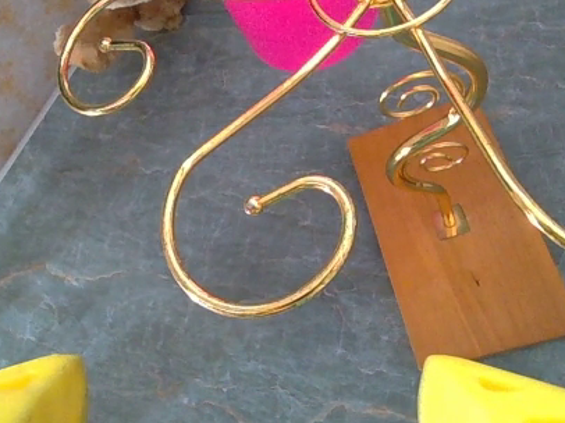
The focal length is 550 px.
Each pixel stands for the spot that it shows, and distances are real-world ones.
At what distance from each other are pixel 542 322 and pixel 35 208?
1.781 ft

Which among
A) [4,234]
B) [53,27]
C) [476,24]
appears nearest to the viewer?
[476,24]

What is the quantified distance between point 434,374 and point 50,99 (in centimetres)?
74.2

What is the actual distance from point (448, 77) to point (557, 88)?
0.373 m

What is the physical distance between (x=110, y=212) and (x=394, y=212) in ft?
1.028

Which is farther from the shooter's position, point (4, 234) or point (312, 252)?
point (4, 234)

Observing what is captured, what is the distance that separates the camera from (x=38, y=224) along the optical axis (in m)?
0.627

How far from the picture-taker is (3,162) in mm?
753

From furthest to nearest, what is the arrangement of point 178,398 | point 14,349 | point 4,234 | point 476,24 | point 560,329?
1. point 4,234
2. point 14,349
3. point 476,24
4. point 178,398
5. point 560,329

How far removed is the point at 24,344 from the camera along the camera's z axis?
22.65 inches

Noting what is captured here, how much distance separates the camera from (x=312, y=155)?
541mm

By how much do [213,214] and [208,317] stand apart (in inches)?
4.07

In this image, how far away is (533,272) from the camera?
424mm

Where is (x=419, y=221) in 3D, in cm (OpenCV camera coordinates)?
(11.4, 0.8, 46.4)

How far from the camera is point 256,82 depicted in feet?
1.951

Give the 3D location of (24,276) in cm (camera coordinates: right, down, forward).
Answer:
(-29.5, 7.4, 60.8)

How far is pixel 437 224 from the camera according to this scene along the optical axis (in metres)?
0.459

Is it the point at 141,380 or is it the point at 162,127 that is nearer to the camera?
the point at 141,380

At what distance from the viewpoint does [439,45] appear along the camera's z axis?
0.232m

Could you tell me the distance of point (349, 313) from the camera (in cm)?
47.8

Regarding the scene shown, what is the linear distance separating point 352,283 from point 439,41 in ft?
0.945

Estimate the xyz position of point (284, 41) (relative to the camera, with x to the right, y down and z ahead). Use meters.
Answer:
(0.001, -0.091, 0.285)
